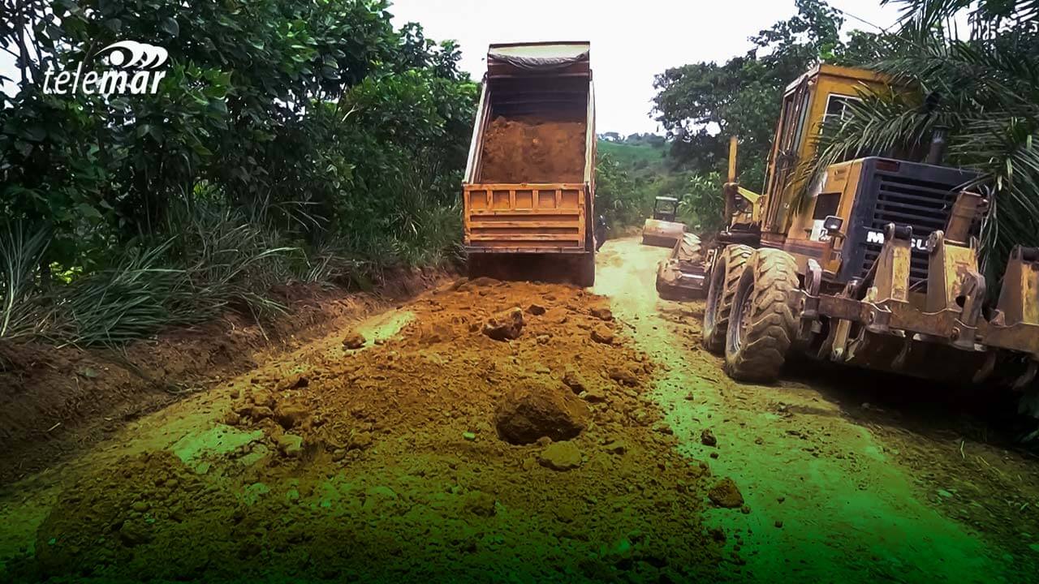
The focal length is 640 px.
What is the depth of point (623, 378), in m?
4.719
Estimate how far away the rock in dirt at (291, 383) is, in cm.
432.0
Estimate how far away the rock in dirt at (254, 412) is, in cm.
383.8
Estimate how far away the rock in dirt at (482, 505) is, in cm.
276.0
